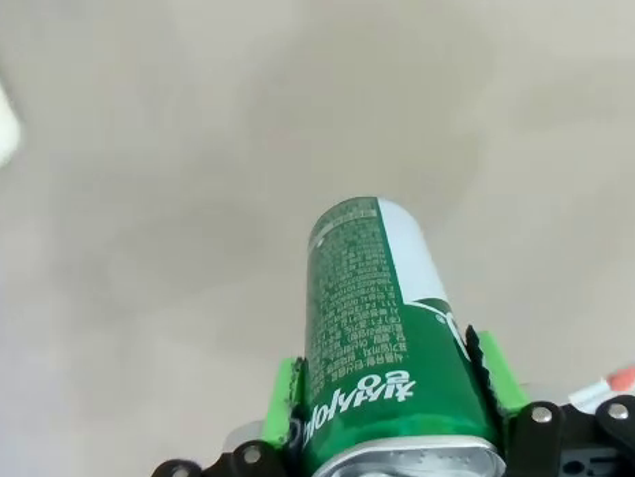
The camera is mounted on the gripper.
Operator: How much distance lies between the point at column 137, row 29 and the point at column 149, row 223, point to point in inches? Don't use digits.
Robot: four inches
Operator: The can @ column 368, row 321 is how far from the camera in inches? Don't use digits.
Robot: five inches
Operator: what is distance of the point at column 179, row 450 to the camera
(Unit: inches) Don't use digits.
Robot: fourteen inches
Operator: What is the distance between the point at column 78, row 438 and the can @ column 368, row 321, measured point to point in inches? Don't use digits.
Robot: thirteen inches
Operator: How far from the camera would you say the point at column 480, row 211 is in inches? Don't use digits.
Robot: eleven inches
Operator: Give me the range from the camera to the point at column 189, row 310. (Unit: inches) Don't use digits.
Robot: twelve inches
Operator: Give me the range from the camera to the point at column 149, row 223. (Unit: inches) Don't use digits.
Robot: eleven inches
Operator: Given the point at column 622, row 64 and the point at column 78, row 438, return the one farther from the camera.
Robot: the point at column 78, row 438
